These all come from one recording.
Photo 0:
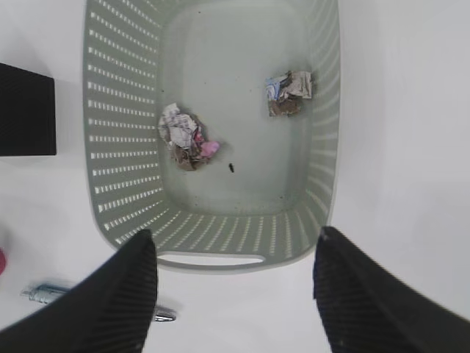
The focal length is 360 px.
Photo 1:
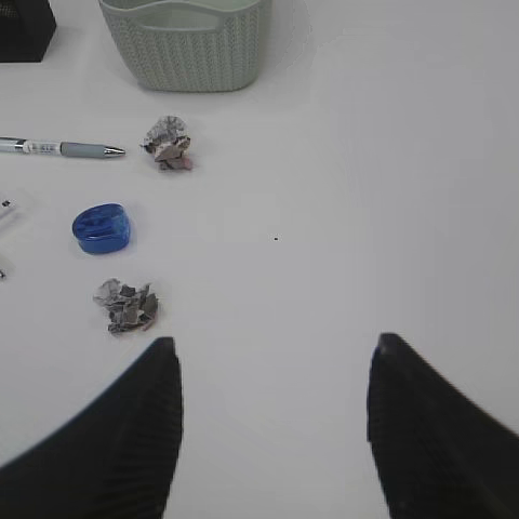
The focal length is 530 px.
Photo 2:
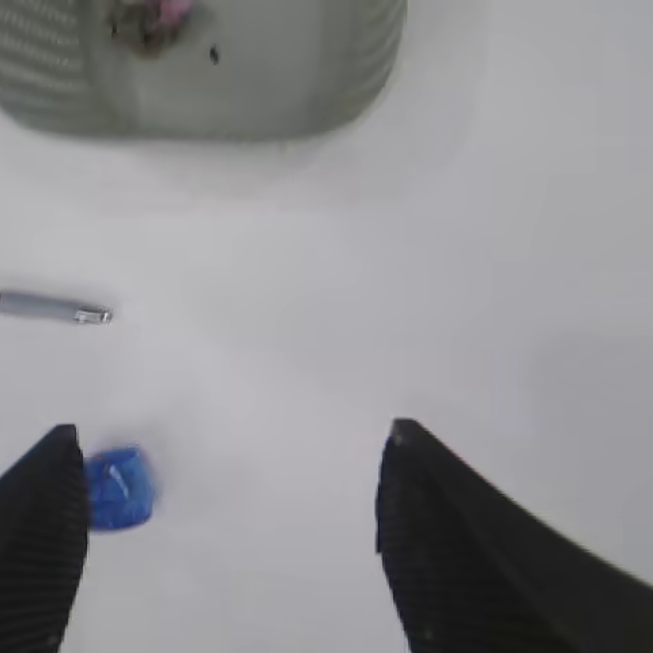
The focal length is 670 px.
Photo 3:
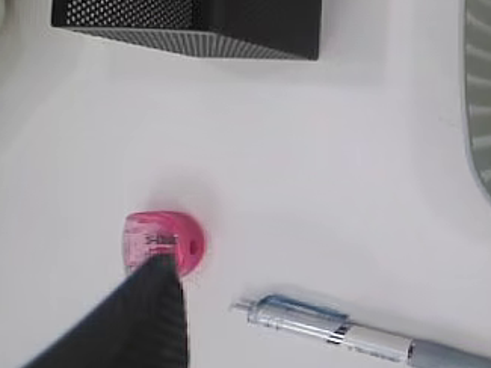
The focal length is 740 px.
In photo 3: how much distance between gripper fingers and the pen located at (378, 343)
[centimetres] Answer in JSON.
{"answer_cm": 24.5}
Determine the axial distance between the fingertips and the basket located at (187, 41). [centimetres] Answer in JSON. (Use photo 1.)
{"answer_cm": 39.9}
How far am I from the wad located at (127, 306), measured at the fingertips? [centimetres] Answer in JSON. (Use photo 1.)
{"answer_cm": 26.0}
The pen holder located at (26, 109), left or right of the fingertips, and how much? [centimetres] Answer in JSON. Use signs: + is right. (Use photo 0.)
{"right_cm": -16.9}
